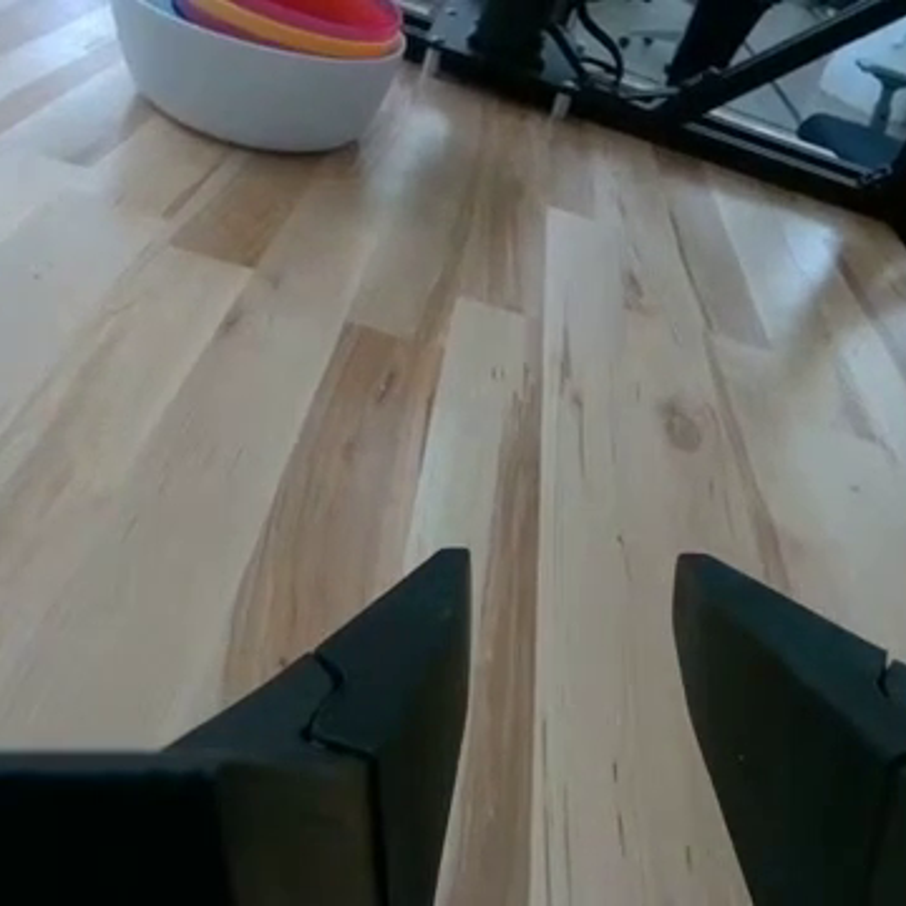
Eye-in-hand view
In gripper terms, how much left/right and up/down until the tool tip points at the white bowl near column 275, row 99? About 131 mm left and 90 mm up.
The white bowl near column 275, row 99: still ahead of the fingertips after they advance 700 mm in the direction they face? No
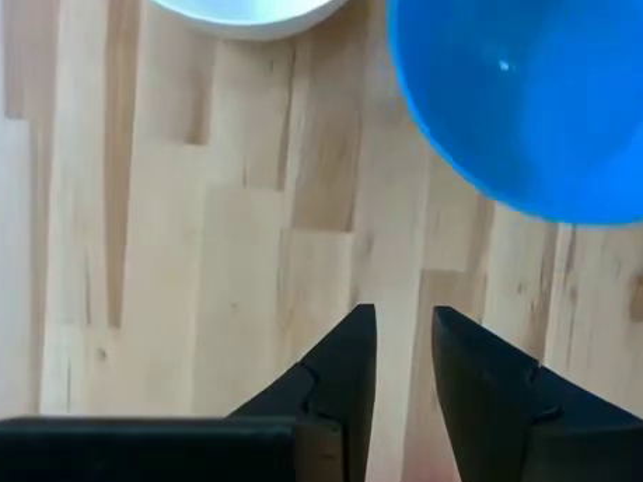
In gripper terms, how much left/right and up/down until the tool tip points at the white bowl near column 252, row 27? About 67 mm left and 86 mm up.
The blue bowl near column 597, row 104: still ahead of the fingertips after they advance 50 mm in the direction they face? Yes
